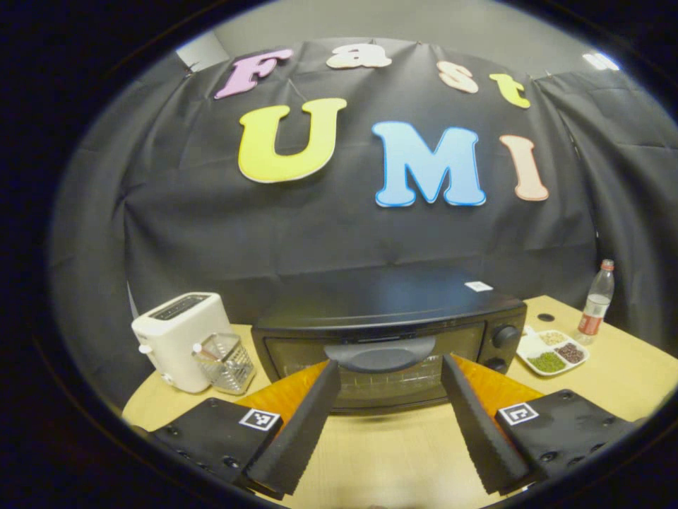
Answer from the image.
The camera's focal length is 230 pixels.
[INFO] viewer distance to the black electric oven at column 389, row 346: 0.212 m.
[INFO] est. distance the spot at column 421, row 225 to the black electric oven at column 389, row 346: 0.487 m.
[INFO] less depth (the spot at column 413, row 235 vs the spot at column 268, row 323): The spot at column 268, row 323.
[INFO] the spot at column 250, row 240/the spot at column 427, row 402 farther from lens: The spot at column 250, row 240.
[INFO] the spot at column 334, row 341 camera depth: 0.234 m.
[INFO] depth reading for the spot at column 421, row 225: 0.613 m.
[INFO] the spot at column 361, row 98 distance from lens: 0.589 m.
